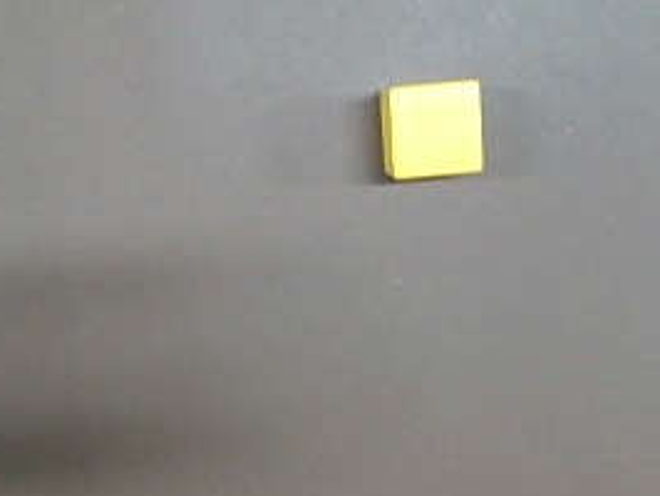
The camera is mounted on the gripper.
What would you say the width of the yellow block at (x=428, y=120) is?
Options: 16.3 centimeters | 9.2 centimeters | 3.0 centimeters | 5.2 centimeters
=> 5.2 centimeters
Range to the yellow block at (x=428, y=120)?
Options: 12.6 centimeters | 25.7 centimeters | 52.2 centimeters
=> 52.2 centimeters
